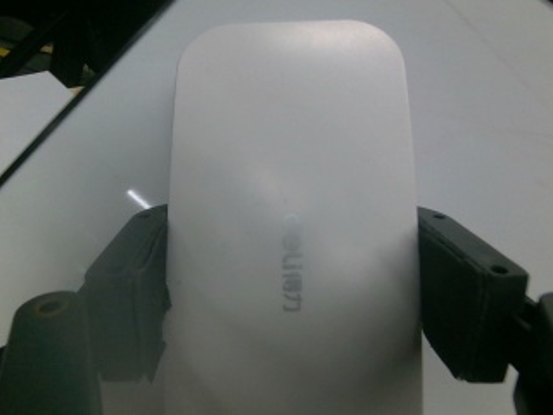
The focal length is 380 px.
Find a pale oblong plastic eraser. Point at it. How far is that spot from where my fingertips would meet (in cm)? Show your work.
Where the fingertips would meet: pixel (281, 229), depth ≈ 11.2 cm
Pale oblong plastic eraser: pixel (291, 334), depth ≈ 8.5 cm
Forward = object depth − fingertip depth = 8.5 − 11.2 = -2.7 cm
Right of the fingertips ≈ 0.0 cm
Down from the fingertips ≈ 2.2 cm
Total distance = √(forward² + right² + down²) = √((-2.7)² + 0.0² + 2.2²) = 3.5 cm
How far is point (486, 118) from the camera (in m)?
0.119
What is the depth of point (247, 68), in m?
0.094
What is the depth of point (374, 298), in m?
0.085
